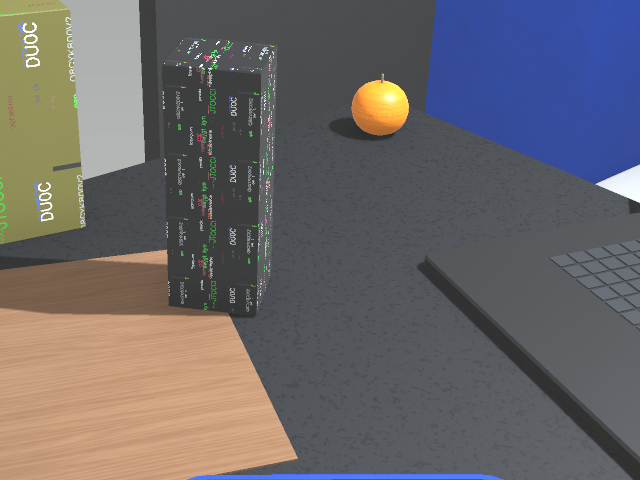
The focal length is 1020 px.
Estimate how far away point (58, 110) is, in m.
0.851
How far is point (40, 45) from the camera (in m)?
0.819
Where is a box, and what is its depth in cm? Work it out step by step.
Pixel: (219, 172)
Edge pixels: (212, 310), (220, 40)
Span in the image = sqrt((220 - 212)^2 + (310 - 40)^2) = 270 px
Real span ≈ 20.7 cm
Depth = focal length * real span / span in the image = 1020 * 20.7 / 270 = 78.2 cm
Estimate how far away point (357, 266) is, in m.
0.875
